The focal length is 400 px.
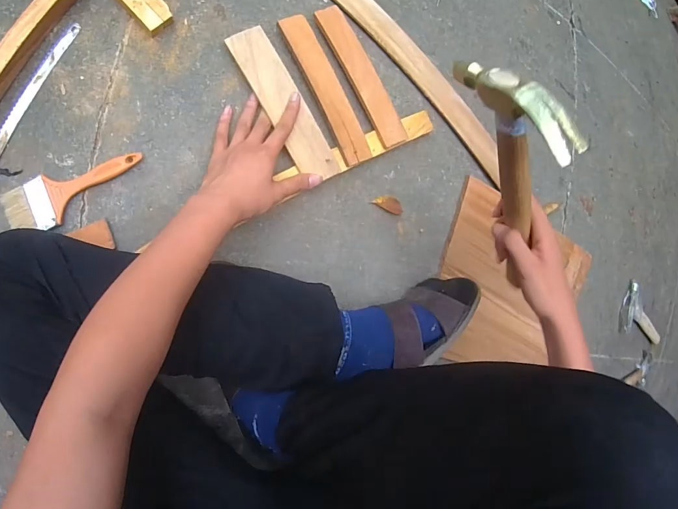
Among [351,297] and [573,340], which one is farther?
[351,297]

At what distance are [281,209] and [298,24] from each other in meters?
0.251

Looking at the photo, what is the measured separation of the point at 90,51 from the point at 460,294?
583mm

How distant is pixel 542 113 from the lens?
0.819ft

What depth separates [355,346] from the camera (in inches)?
17.21

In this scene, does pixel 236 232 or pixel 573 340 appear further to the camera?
pixel 236 232

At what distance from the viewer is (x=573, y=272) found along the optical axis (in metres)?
0.702

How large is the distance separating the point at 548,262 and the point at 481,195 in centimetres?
23.8

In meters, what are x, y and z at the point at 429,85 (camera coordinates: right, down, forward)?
(0.141, -0.255, 0.560)

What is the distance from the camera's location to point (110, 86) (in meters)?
0.407

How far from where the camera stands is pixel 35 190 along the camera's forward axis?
14.73 inches

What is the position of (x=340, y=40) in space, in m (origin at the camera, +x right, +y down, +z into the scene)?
(0.009, -0.292, 0.491)

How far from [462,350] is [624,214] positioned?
23.80 inches

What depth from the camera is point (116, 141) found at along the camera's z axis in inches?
16.50

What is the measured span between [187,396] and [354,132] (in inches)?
16.69

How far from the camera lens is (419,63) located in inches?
21.68

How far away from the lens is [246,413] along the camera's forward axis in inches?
16.15

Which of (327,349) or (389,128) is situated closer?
(327,349)

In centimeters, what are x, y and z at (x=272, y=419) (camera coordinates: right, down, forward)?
(-7.0, 17.9, 40.5)

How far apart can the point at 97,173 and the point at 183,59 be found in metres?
0.179

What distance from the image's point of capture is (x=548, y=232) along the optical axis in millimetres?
389
